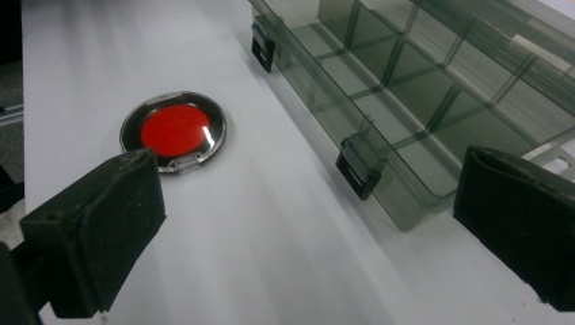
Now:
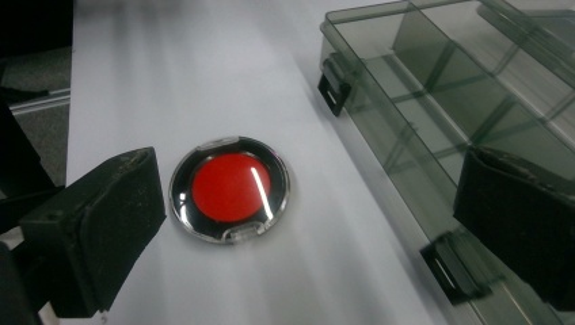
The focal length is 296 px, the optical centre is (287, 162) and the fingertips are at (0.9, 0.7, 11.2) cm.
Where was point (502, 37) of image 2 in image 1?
[408, 2]
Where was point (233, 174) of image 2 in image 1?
[178, 120]
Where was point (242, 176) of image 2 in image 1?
[185, 121]
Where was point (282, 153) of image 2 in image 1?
[220, 102]
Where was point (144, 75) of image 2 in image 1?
[95, 52]
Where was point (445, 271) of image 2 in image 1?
[353, 173]
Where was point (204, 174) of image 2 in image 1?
[151, 122]
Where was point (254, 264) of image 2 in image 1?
[198, 187]
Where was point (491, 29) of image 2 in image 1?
out of view
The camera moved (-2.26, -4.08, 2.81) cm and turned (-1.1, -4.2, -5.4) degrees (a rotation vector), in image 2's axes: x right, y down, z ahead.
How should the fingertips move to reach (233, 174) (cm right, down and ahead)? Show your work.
Match in image 1: (178, 120)
Lens distortion: small
Without the rotation = (178, 120) rotated by (1.1, 4.2, 5.4) degrees = (206, 106)
Disparity in y = 106 - 174 = -68 px
Pixels from centre = 106 - 162 = -56 px
Depth = (focal length * move down - pixels from centre * move ahead) / disparity = (296 * (-4.08) - (-56) * 2.81) / (-68) = (-1207.68 - (-157.36)) / (-68) = -1050.32 / (-68) = 15.4 cm
Right of the camera = (x - centre x) * depth / focal length = (233 - 287) * 15.4 / 296 = -2.8 cm
Down from the camera = (y - centre y) * depth / focal length = (174 - 162) * 15.4 / 296 = 0.6 cm
Offset = (right, down, depth) - fingertips = (-2.8, 0.6, 15.4) - (0.9, 0.7, 11.2) = (-3.7, -0.1, 4.2) cm
Would closing now pinch that exact spot? no
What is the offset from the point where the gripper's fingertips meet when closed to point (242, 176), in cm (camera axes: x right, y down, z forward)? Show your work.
Match in image 1: (185, 121)
Lens distortion: small
Without the rotation = (185, 121) rotated by (1.1, 4.2, 5.4) degrees = (213, 108)
Disparity in y = 108 - 176 = -68 px
Pixels from centre = 108 - 162 = -54 px
Depth = (focal length * move down - pixels from centre * move ahead) / disparity = (296 * (-4.08) - (-54) * 2.81) / (-68) = (-1207.68 - (-151.74)) / (-68) = -1055.94 / (-68) = 15.5 cm
Right of the camera = (x - centre x) * depth / focal length = (242 - 287) * 15.5 / 296 = -2.4 cm
Down from the camera = (y - centre y) * depth / focal length = (176 - 162) * 15.5 / 296 = 0.7 cm
Offset = (right, down, depth) - fingertips = (-2.4, 0.7, 15.5) - (0.9, 0.7, 11.2) = (-3.3, 0.0, 4.3) cm
Would closing now pinch that exact spot? no
